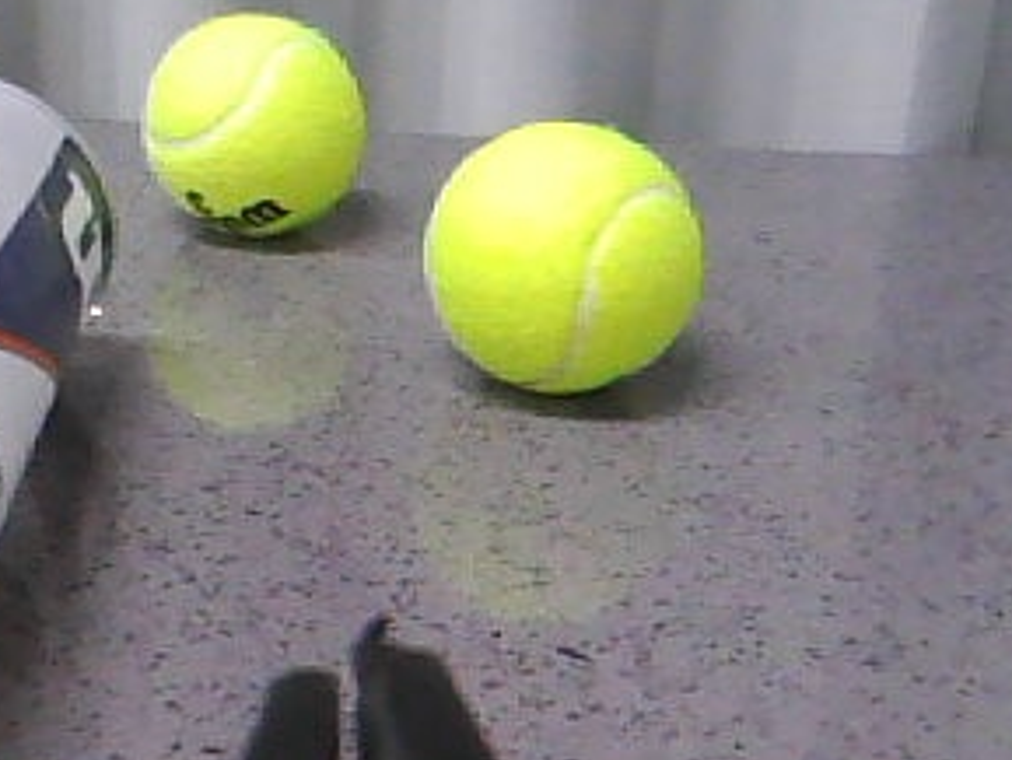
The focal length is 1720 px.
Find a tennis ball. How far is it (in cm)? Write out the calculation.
Location: (562, 232)
Opposite edges: (444, 314), (685, 194)
Span in the image = sqrt((685 - 444)^2 + (314 - 194)^2) = 269 px
Physical span: about 6.4 cm
Distance from the camera = focal length * physical span / span in the image = 1720 * 6.4 / 269 = 40.9 cm
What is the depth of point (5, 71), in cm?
68.3
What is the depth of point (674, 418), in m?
0.41
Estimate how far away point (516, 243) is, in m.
0.40
